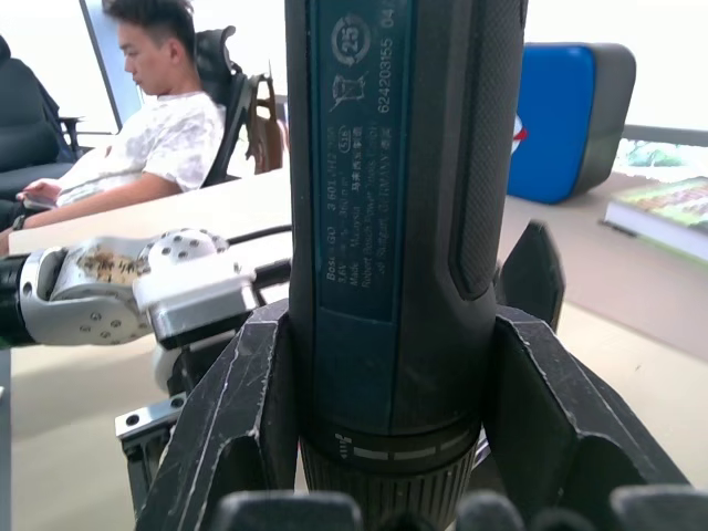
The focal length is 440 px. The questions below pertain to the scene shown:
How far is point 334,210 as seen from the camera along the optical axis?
6.4cm

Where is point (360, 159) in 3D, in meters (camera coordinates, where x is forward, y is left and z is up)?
(0.061, -0.001, 0.015)

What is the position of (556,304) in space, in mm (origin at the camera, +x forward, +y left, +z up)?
(187, -87, -18)

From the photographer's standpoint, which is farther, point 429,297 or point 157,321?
point 157,321

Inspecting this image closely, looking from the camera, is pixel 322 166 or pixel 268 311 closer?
pixel 322 166

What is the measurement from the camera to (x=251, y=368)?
66mm

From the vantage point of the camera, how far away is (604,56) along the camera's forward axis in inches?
19.27

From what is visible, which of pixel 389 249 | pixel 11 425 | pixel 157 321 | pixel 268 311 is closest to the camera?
pixel 389 249

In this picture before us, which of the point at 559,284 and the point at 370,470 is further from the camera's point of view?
the point at 559,284

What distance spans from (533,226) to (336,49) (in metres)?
0.152

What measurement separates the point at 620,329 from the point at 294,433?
330 mm

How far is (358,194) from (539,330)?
0.040 metres

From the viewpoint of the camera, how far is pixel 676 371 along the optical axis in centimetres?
28.5

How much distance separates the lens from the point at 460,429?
0.078 meters

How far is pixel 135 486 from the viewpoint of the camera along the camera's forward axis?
0.556ft

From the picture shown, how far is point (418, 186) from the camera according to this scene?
0.060 meters

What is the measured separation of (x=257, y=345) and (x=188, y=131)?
1257 millimetres

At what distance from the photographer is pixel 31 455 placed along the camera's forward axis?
257 millimetres

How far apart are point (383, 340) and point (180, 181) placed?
1.182m

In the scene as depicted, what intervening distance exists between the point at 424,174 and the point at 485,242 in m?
0.015

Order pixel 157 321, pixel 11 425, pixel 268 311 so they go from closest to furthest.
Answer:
pixel 268 311
pixel 157 321
pixel 11 425

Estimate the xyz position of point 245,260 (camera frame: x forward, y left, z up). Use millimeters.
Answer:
(170, 44, 1)

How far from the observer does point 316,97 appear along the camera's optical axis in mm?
61
